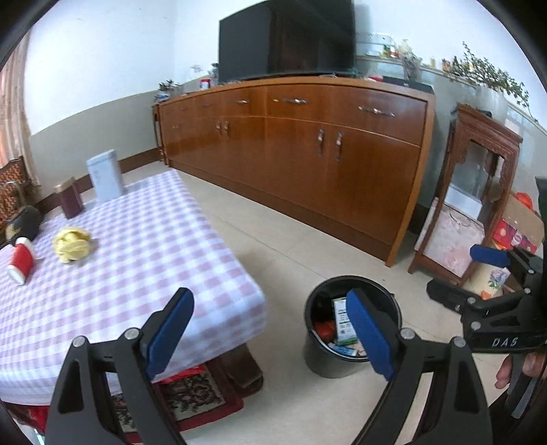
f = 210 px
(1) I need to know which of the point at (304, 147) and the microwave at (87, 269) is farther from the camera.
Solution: Not in view.
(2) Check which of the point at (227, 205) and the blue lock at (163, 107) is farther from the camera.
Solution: Not in the image.
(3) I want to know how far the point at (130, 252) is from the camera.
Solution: 27.0 cm.
